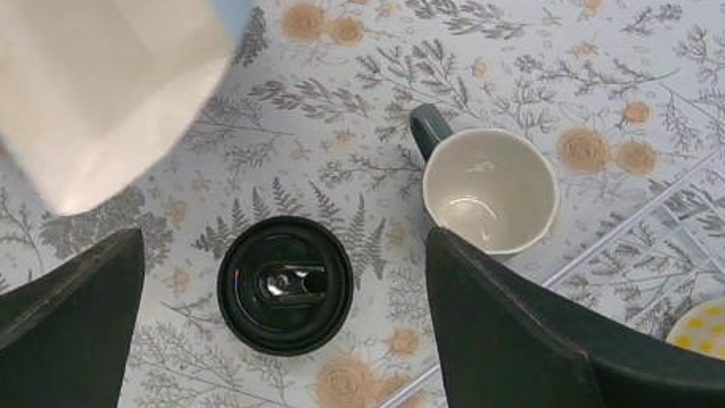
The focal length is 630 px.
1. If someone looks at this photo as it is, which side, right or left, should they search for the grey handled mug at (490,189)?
Right
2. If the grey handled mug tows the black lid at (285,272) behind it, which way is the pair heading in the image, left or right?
Right
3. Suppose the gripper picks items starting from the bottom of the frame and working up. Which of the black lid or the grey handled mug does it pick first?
The black lid
